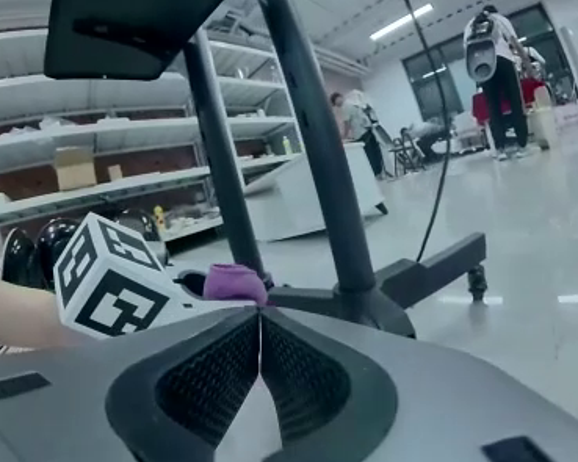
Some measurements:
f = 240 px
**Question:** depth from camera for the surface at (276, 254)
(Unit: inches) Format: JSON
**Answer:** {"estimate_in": 45}

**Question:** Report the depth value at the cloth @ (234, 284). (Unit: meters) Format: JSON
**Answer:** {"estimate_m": 0.26}

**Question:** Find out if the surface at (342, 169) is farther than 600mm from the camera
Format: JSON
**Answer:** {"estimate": false}

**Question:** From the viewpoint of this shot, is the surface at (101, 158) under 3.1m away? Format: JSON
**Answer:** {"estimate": true}

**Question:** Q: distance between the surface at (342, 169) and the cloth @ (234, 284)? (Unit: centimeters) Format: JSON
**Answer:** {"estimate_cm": 19}

